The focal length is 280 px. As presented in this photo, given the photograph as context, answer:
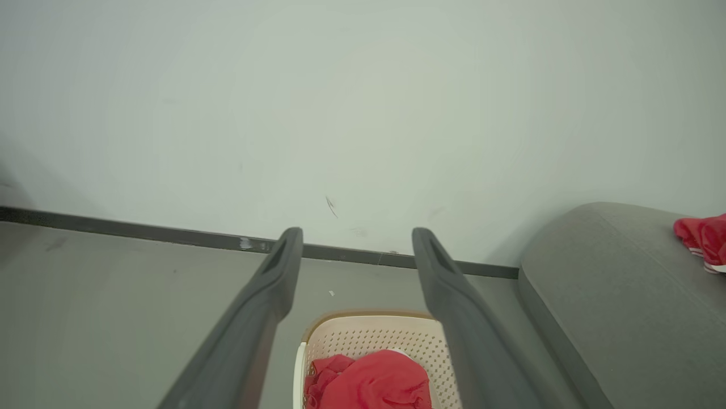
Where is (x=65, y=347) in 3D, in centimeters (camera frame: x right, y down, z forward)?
(-50.7, 25.4, 44.1)

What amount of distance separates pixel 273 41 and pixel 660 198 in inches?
38.70

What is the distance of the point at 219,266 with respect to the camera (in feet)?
2.15

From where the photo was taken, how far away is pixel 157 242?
667 millimetres

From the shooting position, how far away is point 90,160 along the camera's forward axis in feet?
1.81

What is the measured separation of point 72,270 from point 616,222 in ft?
3.67

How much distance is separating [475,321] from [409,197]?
59.6cm

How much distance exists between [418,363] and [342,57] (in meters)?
0.57

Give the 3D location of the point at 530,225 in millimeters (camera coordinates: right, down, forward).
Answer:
(442, 72, 727)

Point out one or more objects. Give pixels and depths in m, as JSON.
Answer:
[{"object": "basket", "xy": [368, 318], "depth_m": 0.459}]

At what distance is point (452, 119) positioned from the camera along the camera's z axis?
552mm

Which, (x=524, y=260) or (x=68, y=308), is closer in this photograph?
(x=68, y=308)

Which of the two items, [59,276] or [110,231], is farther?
[110,231]

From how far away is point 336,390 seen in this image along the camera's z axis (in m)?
0.45

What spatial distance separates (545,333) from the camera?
65.1 cm

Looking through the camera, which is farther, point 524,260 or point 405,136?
point 524,260

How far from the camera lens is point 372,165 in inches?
23.70

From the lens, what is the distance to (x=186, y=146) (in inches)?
21.72
